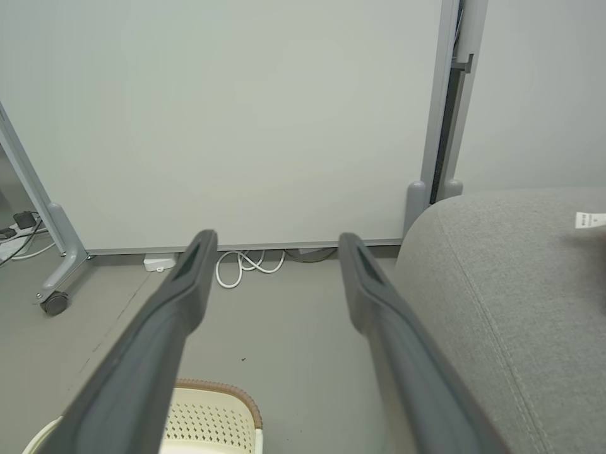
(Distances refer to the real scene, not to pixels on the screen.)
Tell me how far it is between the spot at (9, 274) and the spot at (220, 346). 32.1 in
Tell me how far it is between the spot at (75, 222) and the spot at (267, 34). 28.0 in
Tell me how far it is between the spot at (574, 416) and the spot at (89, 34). 33.5 in
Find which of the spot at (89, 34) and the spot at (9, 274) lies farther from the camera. the spot at (9, 274)
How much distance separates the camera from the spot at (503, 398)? 9.1 in
